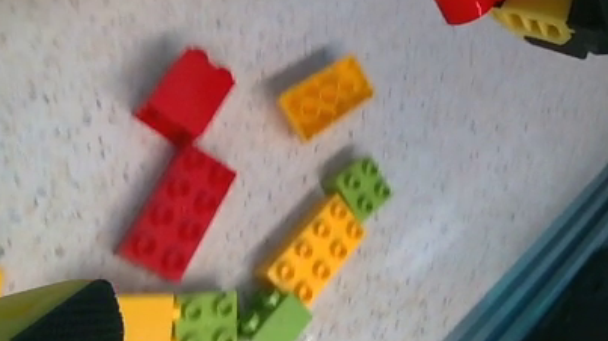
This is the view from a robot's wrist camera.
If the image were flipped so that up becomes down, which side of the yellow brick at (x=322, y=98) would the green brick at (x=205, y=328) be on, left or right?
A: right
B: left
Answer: B
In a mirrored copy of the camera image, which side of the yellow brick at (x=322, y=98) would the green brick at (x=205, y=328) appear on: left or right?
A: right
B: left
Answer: A
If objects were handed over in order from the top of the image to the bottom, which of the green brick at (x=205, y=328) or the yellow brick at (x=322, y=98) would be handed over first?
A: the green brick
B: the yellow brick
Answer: B
